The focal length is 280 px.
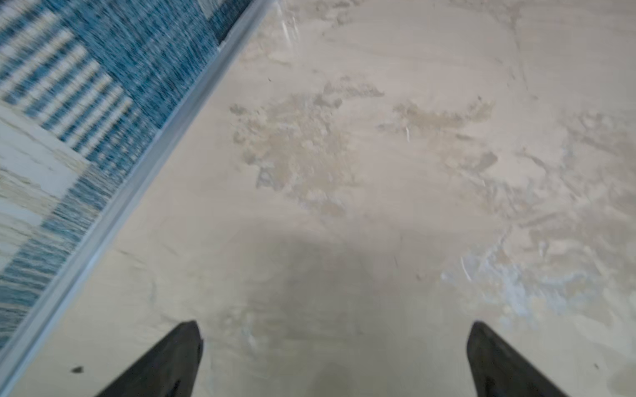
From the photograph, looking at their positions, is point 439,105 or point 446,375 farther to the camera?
point 439,105

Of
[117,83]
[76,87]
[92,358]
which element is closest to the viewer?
[92,358]

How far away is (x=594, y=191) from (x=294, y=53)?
0.861 feet

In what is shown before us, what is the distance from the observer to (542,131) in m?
0.188

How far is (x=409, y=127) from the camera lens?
0.211 meters

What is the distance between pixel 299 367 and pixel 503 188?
160 mm

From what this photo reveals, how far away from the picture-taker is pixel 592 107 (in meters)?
0.189

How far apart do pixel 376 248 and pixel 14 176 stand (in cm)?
26.8

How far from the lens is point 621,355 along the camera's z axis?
13.1cm

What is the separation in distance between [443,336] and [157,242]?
192 millimetres

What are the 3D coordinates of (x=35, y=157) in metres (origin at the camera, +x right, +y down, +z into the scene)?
(-0.218, -0.031, 0.227)

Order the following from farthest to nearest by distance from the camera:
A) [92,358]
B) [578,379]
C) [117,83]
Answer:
[117,83], [92,358], [578,379]

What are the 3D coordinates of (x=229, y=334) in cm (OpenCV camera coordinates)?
(-5.0, 7.2, 17.0)

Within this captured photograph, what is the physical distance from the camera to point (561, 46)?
8.62 inches

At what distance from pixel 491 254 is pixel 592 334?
5.4cm

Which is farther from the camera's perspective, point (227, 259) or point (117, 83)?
point (117, 83)

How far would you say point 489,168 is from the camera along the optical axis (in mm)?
184

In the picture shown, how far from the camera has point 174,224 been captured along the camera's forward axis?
21.1 cm

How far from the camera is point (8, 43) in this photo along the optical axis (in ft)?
0.643

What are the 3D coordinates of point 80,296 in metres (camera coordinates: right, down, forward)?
(-0.158, 0.060, 0.200)

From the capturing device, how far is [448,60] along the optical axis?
23.5 cm

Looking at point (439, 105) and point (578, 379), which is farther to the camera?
point (439, 105)

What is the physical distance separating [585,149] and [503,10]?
158 millimetres
